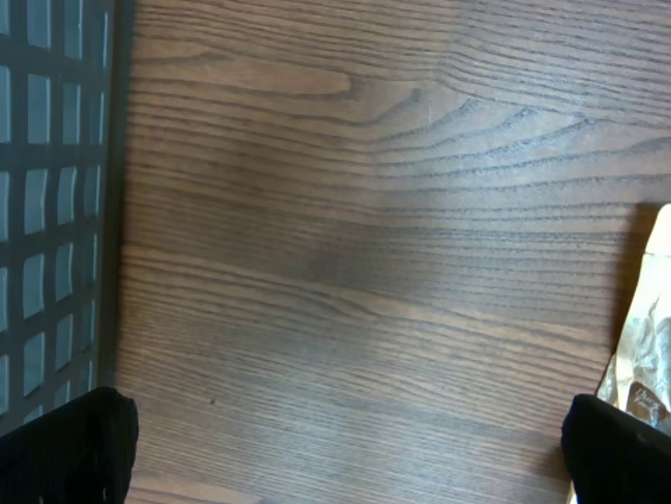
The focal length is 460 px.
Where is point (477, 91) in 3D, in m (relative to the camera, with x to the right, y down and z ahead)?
(0.079, -0.089, 0.252)

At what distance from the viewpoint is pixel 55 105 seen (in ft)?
0.625

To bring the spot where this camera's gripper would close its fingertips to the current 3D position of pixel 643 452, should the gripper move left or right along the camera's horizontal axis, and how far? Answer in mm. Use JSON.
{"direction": "right", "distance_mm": 48}

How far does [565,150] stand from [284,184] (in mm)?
162

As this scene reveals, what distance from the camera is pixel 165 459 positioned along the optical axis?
32.2 cm

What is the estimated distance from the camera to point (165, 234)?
28.8cm

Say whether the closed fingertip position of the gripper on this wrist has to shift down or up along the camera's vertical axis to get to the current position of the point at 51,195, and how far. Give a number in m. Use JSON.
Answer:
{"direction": "up", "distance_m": 0.059}

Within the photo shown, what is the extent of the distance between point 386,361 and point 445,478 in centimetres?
9.2

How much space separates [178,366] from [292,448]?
96 millimetres

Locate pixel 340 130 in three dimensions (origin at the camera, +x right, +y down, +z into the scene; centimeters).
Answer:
(0.3, -7.0, 26.4)

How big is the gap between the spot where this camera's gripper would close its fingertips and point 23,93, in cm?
16.8

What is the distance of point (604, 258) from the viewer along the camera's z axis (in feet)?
0.858

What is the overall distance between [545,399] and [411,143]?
18.1 centimetres

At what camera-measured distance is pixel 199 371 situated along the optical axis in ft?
1.000

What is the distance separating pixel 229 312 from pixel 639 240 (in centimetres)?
25.1

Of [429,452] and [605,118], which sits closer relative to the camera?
[605,118]

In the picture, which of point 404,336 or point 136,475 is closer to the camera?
point 404,336

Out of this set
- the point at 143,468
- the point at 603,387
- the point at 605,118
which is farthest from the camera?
the point at 143,468

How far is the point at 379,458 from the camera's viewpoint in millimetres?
303

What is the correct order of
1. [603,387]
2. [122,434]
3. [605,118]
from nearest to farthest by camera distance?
[122,434]
[605,118]
[603,387]

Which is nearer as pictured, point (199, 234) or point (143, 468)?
point (199, 234)

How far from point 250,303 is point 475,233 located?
14.6 cm

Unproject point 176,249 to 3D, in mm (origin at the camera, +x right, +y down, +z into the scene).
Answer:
(-100, -1, 289)

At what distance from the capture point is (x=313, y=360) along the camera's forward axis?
294 millimetres

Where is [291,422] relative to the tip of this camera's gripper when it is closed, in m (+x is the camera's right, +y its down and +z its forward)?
(-0.030, 0.080, 0.210)

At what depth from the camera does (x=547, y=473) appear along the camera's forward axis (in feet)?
0.959

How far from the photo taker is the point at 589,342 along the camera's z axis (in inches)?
10.72
